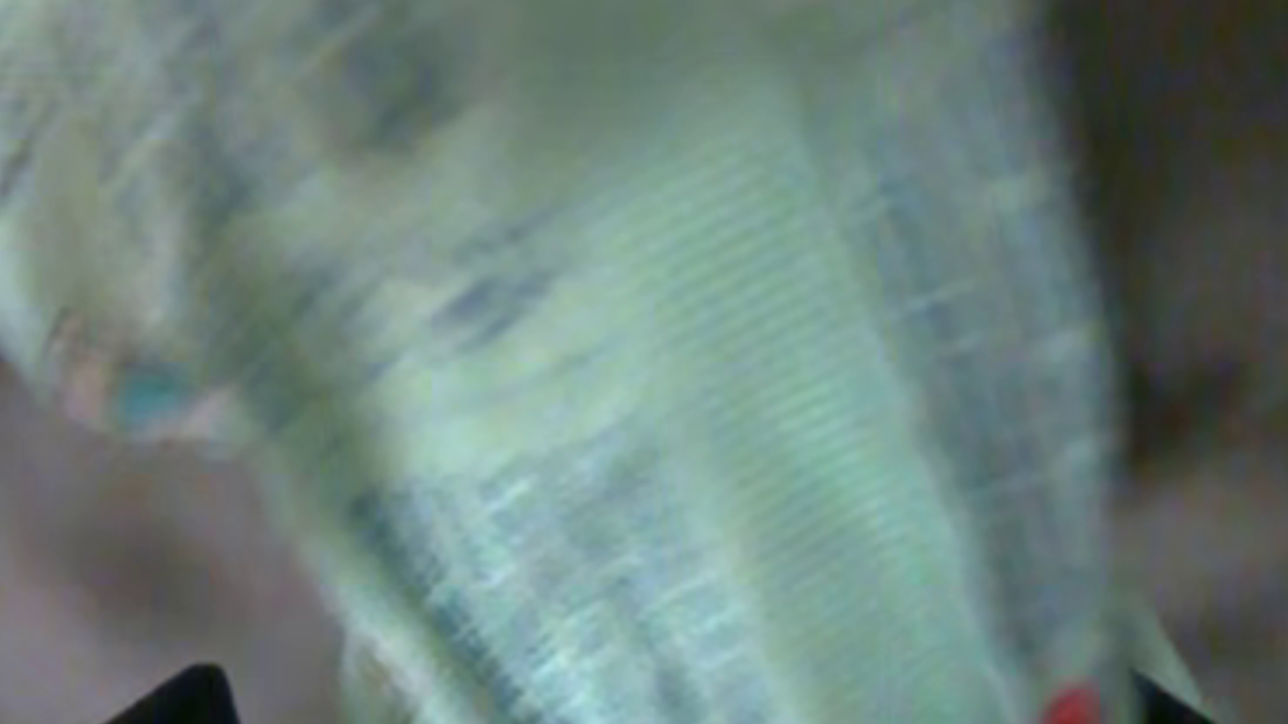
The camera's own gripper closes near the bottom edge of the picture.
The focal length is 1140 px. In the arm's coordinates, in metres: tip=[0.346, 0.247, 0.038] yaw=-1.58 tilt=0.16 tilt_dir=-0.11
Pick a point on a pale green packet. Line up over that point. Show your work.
Pale green packet: at (718, 583)
Going straight down, the gripper lands at: (646, 721)
Gap right in the picture: about 0.004 m
Gap up in the picture: about 0.024 m
Picture right, in the arm's axes = (cos(yaw), sin(yaw)) = (cos(-1.58), sin(-1.58)) = (-0.009, -1.000)
Picture up, in the arm's axes = (-sin(yaw), cos(yaw)) = (1.000, -0.009)
Move = gap right * picture right + gap up * picture up = 0.004 * (-0.009, -1.000) + 0.024 * (1.000, -0.009) = (0.024, -0.004) m
Target = tip + move = (0.346, 0.247) + (0.024, -0.004) = (0.370, 0.243) m
Length of the move = sqrt(0.024^2 + (-0.004)^2) = 0.024 m
Lined up before the move (within 0.02 m)? 0.024 >= 0.02, so no
